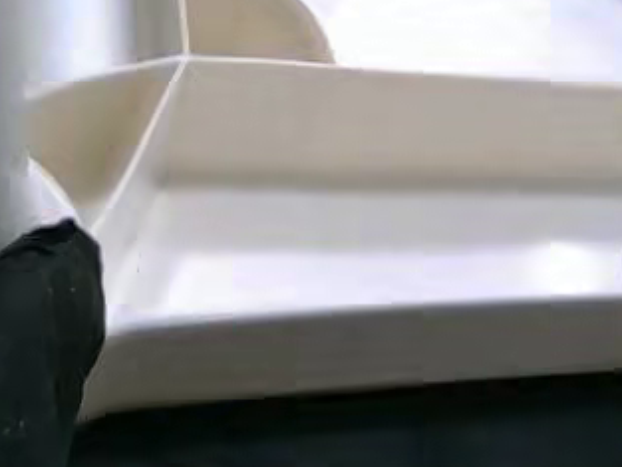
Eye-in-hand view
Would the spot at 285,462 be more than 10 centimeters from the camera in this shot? Yes
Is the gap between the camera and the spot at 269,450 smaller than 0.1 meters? No
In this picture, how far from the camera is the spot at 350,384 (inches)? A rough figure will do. Roughly 6 inches
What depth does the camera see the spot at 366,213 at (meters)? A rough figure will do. Roughly 0.15 meters
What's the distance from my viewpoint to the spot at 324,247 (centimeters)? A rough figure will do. Roughly 14 centimeters
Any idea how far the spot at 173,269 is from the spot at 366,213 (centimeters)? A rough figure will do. Roughly 4 centimeters
